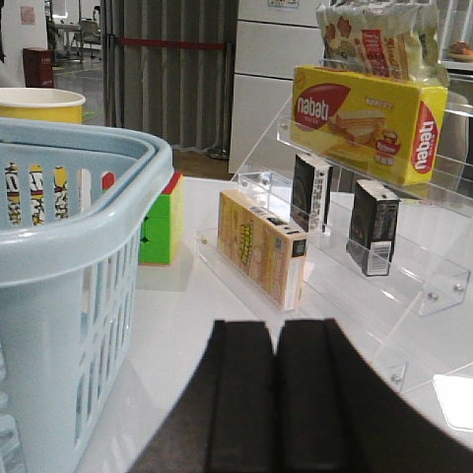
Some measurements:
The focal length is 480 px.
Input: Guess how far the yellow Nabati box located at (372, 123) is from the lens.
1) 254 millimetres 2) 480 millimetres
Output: 2
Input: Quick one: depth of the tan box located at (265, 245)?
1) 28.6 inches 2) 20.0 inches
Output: 2
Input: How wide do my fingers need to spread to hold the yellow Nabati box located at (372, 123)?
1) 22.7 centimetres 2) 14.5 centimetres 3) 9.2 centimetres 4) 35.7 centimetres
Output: 3
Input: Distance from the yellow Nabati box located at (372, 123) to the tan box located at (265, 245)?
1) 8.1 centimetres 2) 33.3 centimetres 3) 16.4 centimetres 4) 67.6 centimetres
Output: 3
